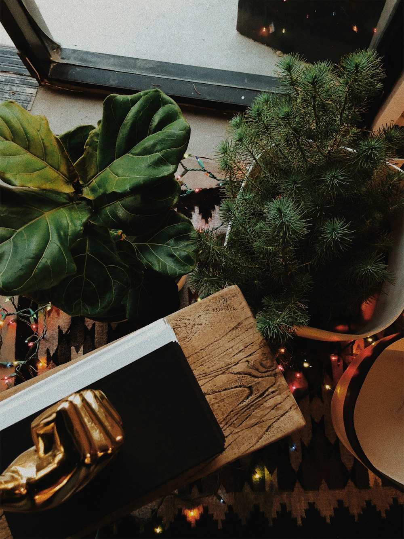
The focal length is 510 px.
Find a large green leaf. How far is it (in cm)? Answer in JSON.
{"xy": [133, 144], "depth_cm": 101.1}
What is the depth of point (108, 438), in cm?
80.9
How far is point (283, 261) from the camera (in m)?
1.075
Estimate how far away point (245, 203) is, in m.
1.143
